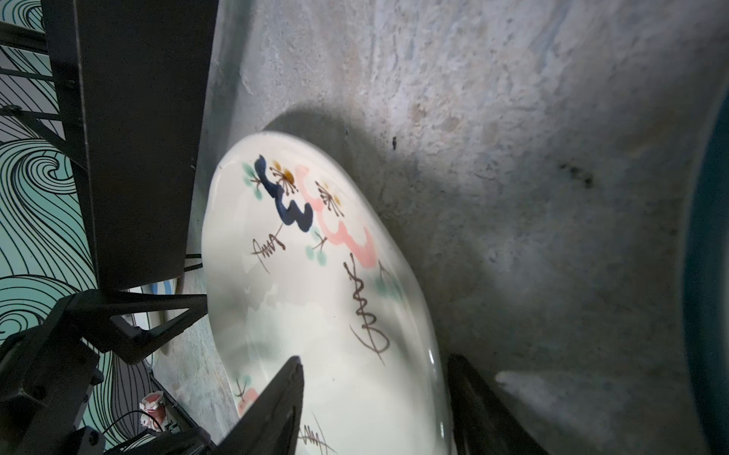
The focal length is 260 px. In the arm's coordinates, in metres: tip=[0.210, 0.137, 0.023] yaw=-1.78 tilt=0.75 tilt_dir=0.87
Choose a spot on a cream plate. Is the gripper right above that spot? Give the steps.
Cream plate: at (315, 292)
Going straight down, the gripper lands at: (390, 354)
Offset right in the picture ~ -0.047 m
Offset up in the picture ~ 0.013 m
Picture right, in the arm's axes = (cos(yaw), sin(yaw)) = (cos(-1.78), sin(-1.78)) = (-0.208, -0.978)
Picture up, in the arm's axes = (-sin(yaw), cos(yaw)) = (0.978, -0.208)
Move = offset right * picture right + offset up * picture up = -0.047 * (-0.208, -0.978) + 0.013 * (0.978, -0.208) = (0.022, 0.043) m
New position = tip + move = (0.210, 0.137) + (0.022, 0.043) = (0.232, 0.180) m
Distance to move = sqrt(0.022**2 + 0.043**2) = 0.048 m
Lined up (within 0.02 m)? 0.048 >= 0.02, so no
